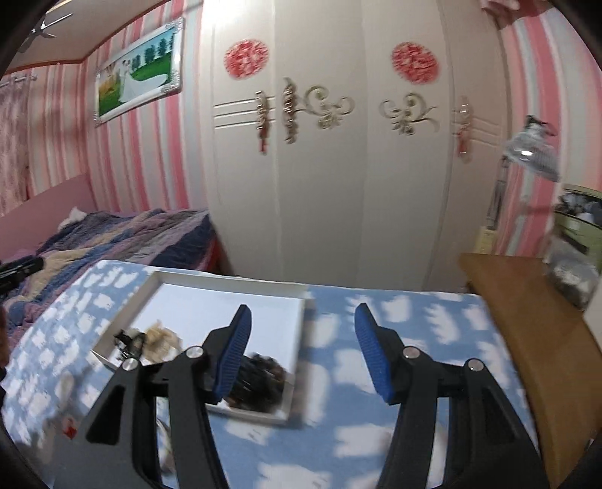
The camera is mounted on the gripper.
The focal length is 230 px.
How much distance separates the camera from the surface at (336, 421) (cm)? 21.6 centimetres
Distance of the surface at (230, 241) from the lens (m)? 1.247 metres
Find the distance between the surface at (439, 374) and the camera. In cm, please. 6.3 centimetres
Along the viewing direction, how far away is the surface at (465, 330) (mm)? 310 millimetres
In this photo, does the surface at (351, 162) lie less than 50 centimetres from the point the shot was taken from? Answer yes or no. No
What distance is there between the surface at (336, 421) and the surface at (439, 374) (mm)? 224 millimetres
